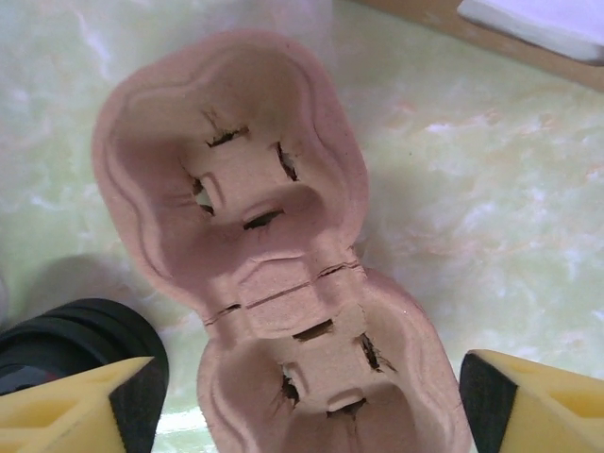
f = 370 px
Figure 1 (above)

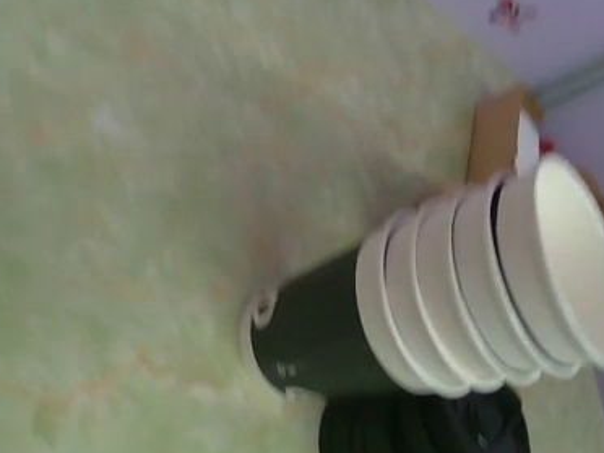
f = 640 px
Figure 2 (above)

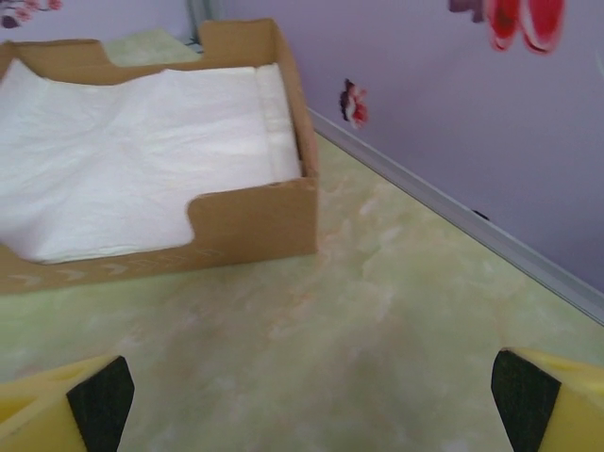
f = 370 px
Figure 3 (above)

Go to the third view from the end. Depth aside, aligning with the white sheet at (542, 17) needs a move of 11.4 cm right and 9.1 cm up.
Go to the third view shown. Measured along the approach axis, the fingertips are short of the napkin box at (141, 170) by 14.8 cm.
